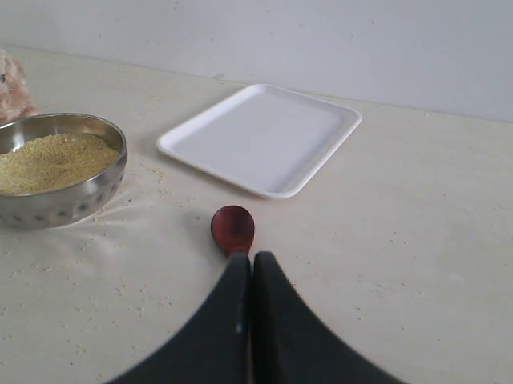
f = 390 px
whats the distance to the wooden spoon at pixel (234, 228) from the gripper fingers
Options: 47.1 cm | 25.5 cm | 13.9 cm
25.5 cm
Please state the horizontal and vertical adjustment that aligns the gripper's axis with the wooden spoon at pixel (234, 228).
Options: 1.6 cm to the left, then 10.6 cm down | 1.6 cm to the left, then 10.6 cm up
1.6 cm to the left, then 10.6 cm down
